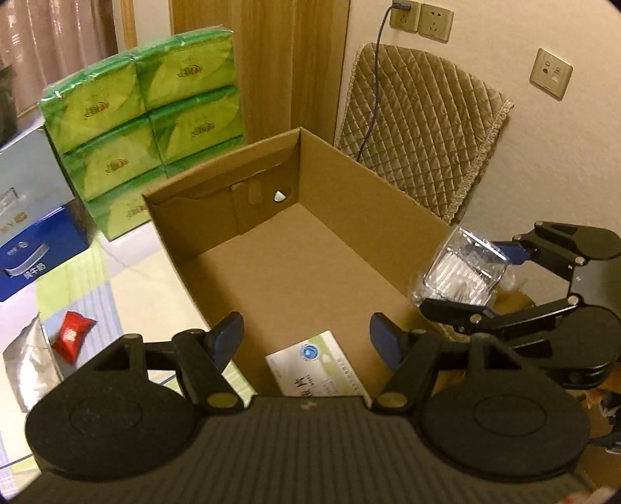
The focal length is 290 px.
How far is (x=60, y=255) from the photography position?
333 mm

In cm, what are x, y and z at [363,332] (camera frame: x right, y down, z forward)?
(6.3, 9.7, 31.6)

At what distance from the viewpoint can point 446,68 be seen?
0.51 meters

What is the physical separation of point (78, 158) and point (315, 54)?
65.5 cm

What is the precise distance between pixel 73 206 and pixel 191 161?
0.21 meters

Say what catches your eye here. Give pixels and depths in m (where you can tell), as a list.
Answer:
- red packet (72,335): 0.259 m
- silver pouch (29,363)
- open cardboard box (349,186): 0.333 m

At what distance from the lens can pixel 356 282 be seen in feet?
1.19

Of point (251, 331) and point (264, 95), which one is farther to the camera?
point (264, 95)

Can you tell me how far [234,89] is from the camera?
35.6cm

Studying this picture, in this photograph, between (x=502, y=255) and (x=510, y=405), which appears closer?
(x=510, y=405)

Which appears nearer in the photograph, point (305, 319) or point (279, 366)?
point (279, 366)

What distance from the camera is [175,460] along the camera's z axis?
1.52 inches

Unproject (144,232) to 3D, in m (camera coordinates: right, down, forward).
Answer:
(-0.253, -0.024, 0.398)

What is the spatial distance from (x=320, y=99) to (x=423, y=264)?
69.5 centimetres

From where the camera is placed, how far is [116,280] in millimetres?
339

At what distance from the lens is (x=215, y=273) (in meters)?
0.36

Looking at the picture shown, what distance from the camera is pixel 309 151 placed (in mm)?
358

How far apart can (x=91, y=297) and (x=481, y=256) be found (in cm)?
45.8
